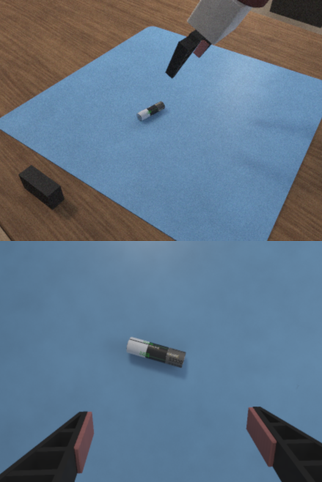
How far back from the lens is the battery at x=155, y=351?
About 23.3 centimetres from the camera.

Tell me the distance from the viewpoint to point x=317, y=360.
Roughly 23.6 centimetres.

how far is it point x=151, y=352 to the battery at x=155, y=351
The distance is about 0.4 centimetres.

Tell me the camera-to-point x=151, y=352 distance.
Point x=151, y=352 sits about 23.3 centimetres away.

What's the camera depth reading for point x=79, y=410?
24.8 centimetres, roughly.

